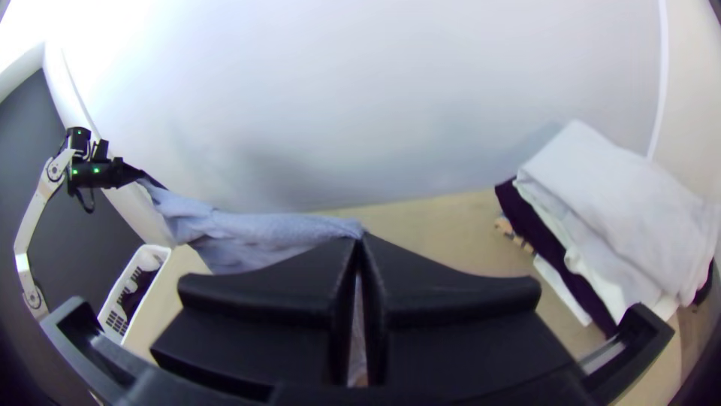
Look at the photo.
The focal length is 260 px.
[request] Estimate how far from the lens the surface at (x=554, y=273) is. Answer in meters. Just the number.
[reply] 0.259
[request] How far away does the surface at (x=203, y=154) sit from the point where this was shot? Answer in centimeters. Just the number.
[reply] 66.4
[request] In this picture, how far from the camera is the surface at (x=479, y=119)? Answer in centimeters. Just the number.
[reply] 46.0
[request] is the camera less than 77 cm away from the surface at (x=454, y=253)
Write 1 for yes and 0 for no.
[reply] 1
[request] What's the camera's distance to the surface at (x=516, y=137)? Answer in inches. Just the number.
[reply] 18.1
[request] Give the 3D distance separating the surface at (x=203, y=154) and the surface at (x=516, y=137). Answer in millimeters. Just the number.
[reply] 813
